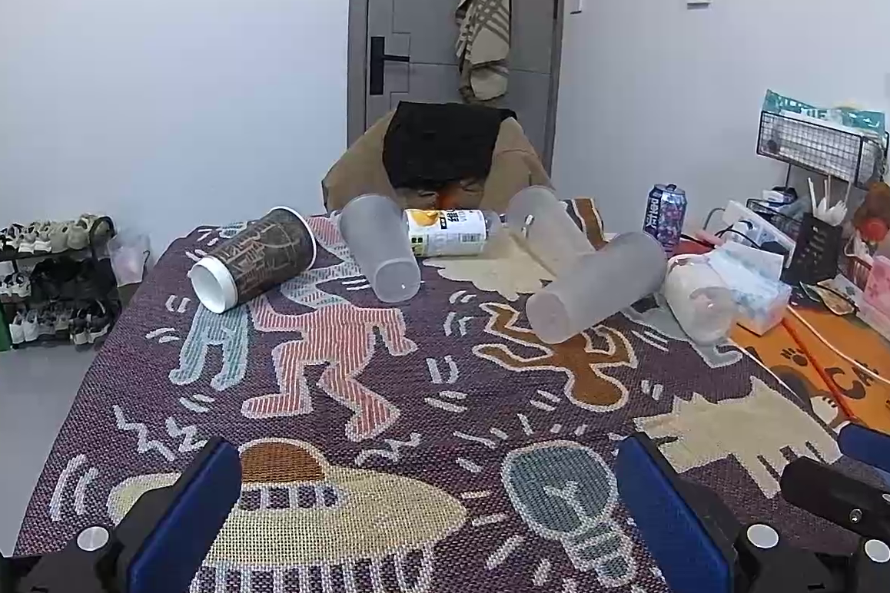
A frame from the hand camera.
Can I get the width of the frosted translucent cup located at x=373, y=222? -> About 2.7 inches.
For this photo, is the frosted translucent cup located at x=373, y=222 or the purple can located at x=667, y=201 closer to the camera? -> The frosted translucent cup, I think.
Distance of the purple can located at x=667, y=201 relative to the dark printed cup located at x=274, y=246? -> The distance is about 22.6 inches.
